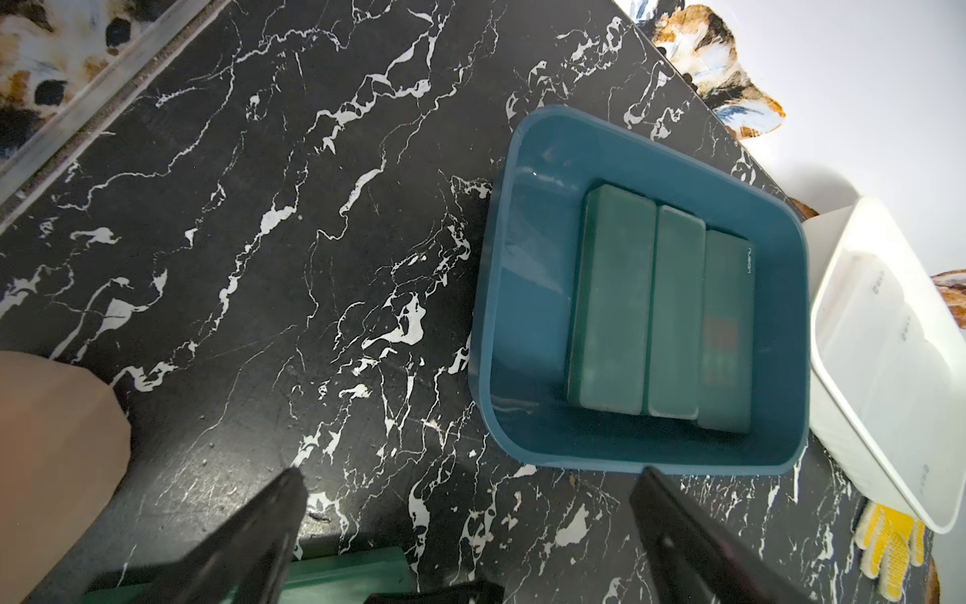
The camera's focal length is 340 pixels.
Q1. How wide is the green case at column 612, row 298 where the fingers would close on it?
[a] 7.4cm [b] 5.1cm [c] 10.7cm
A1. a

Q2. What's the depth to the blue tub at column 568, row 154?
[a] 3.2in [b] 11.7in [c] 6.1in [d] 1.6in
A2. b

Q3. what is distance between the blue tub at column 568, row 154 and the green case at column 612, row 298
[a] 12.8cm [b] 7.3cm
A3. a

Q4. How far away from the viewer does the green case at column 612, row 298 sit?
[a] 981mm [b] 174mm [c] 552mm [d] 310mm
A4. d

